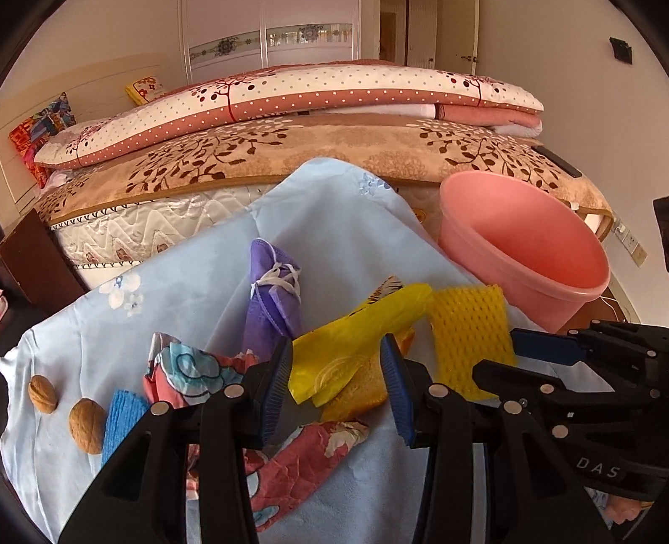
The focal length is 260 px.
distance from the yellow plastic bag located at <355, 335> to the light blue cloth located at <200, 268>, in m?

0.152

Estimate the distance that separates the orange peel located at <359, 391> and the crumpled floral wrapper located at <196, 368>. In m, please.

0.085

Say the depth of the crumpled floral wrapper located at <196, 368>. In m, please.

0.097

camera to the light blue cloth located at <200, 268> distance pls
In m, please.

0.205

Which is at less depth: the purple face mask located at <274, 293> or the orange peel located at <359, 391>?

orange peel

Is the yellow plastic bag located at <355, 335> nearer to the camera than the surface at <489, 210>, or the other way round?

yellow plastic bag located at <355, 335>

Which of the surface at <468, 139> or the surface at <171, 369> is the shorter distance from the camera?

surface at <171, 369>

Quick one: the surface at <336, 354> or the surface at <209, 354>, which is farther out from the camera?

surface at <336, 354>

